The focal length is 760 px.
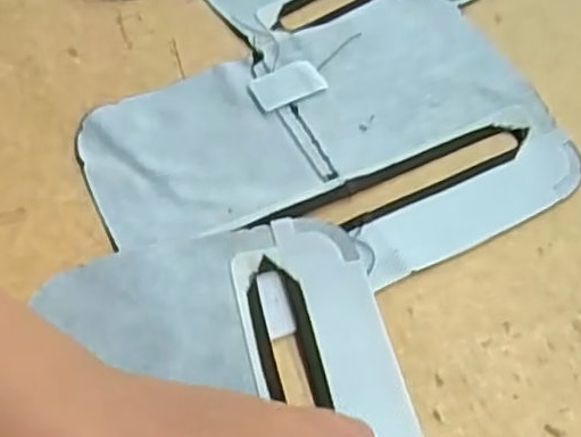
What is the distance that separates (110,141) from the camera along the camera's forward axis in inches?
12.80

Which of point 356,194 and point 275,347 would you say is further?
point 356,194

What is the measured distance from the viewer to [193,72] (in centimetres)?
34.8

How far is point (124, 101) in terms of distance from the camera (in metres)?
0.334

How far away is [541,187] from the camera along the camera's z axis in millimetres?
322

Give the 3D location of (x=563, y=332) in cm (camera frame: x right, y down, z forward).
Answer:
(10.5, 4.4, 29.2)

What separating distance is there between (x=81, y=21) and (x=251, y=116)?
10.1 cm

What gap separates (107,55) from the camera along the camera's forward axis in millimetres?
352

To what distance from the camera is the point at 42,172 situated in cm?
31.6

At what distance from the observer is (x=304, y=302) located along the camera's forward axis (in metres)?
0.292

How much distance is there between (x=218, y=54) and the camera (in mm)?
353

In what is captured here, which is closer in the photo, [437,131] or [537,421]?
[537,421]

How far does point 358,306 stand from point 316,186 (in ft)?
0.189

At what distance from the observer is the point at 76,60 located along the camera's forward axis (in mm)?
350

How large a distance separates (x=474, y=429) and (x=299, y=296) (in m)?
0.080

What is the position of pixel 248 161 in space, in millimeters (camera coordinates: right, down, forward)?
(-18, -25, 324)

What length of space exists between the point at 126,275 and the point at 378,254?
9.9cm

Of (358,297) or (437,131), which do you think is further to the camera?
(437,131)

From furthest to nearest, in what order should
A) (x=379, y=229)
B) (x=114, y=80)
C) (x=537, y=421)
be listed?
(x=114, y=80) > (x=379, y=229) > (x=537, y=421)

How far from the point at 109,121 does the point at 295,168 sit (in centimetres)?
8.4

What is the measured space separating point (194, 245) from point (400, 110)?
0.113 meters

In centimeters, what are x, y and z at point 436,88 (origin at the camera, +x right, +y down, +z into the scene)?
(6.6, -5.9, 34.6)

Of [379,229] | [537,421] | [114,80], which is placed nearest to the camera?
[537,421]
